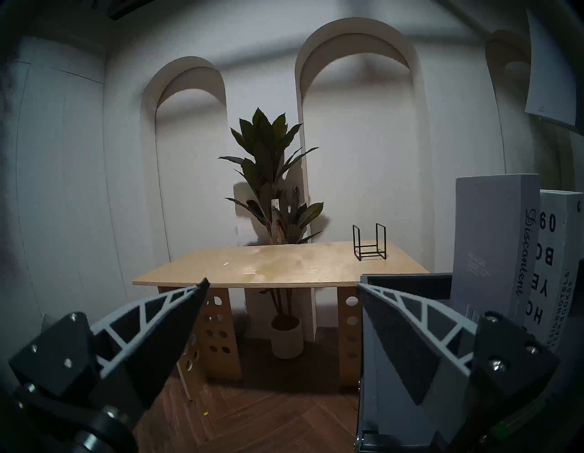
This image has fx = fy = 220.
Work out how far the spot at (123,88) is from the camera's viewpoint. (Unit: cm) 159.1 cm
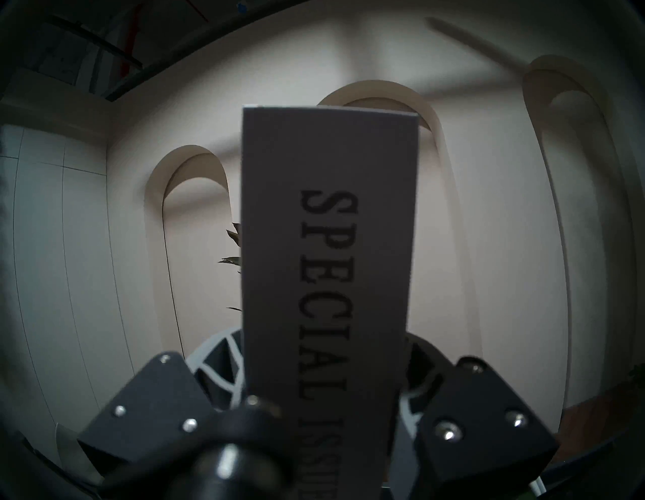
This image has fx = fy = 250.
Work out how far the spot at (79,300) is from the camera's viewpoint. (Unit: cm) 146.6 cm
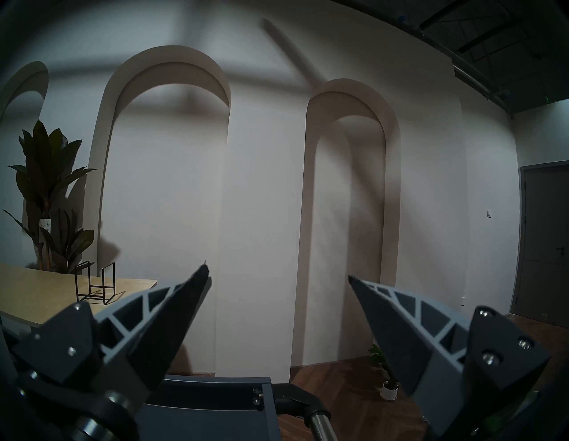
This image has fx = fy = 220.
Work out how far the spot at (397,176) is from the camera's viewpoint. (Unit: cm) 161.3 cm
